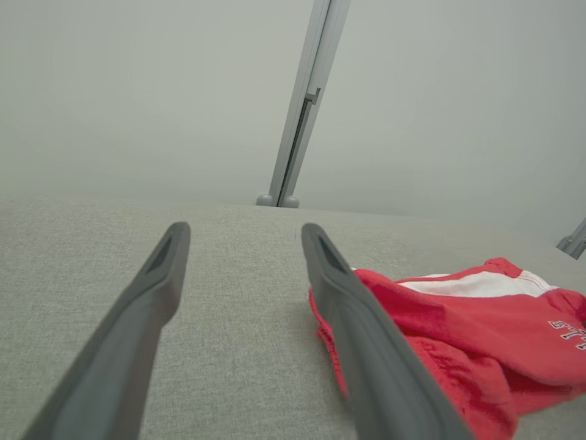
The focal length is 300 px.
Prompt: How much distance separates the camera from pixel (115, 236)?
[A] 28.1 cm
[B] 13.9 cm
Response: [A]

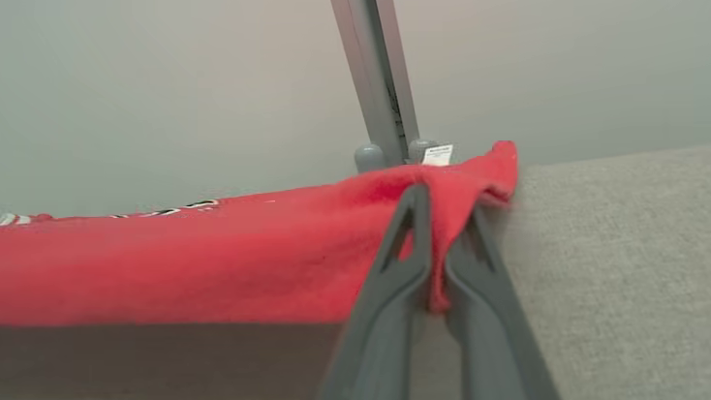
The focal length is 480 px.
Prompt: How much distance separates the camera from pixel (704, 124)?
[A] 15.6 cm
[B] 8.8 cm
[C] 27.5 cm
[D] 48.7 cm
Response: [D]

